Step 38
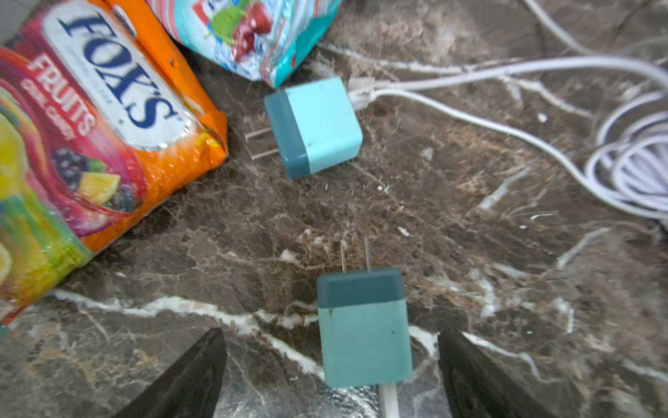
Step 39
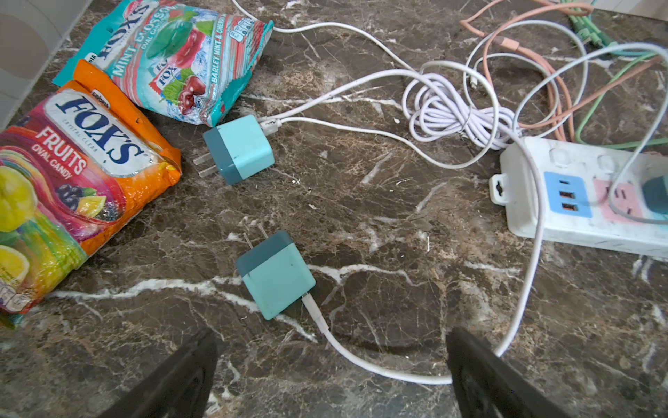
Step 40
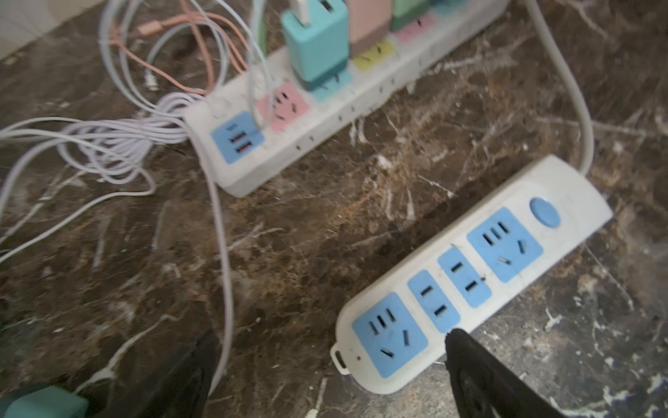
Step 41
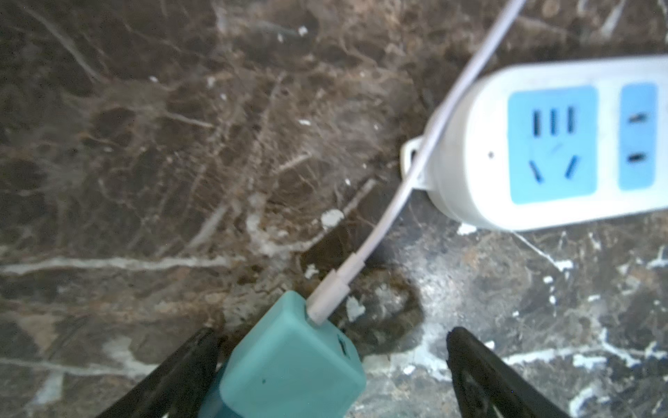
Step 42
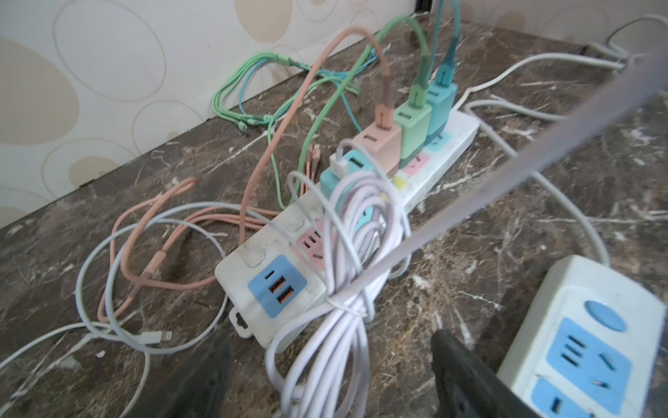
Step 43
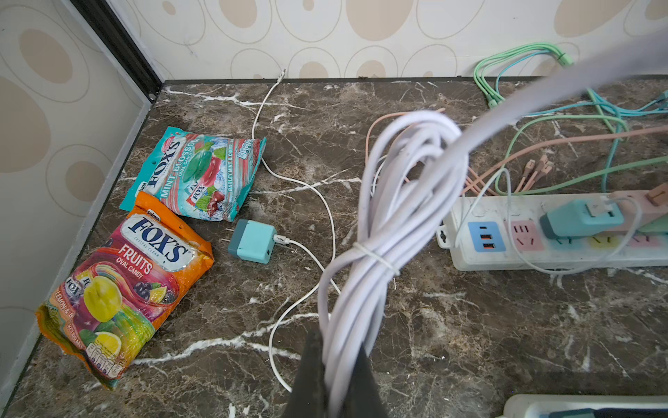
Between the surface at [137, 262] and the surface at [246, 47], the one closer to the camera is the surface at [137, 262].
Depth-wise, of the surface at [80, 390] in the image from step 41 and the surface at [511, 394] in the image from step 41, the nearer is the surface at [511, 394] in the image from step 41.
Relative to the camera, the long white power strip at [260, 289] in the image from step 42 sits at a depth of 173 millimetres.
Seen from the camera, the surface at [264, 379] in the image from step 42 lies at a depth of 167 millimetres.
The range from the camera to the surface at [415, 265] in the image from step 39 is 192 millimetres.
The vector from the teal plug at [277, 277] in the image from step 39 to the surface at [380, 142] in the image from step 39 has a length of 151 millimetres.
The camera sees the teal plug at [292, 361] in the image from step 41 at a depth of 76 millimetres.
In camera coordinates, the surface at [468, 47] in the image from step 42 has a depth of 429 millimetres.
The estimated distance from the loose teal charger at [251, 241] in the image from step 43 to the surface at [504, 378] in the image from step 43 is 292 millimetres.
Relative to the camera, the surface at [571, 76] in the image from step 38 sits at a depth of 162 millimetres.
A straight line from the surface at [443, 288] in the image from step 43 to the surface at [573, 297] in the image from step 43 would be 142 millimetres long.
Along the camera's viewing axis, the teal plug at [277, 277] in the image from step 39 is 159 millimetres out.
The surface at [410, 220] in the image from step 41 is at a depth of 104 millimetres.
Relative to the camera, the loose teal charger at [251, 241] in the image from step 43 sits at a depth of 269 millimetres.
